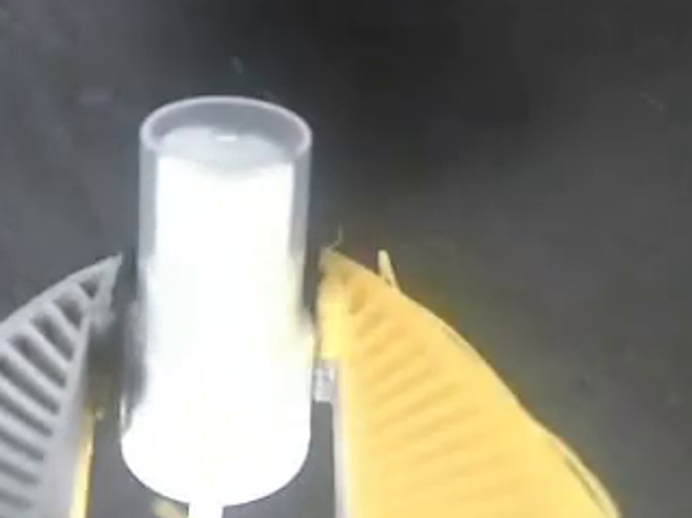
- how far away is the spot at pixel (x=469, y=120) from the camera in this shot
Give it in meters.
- 0.136 meters
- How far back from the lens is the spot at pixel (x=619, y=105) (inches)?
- 5.4 inches
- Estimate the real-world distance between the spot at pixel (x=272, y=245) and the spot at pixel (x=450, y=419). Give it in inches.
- 1.1 inches
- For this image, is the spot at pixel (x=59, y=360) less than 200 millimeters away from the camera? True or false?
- True
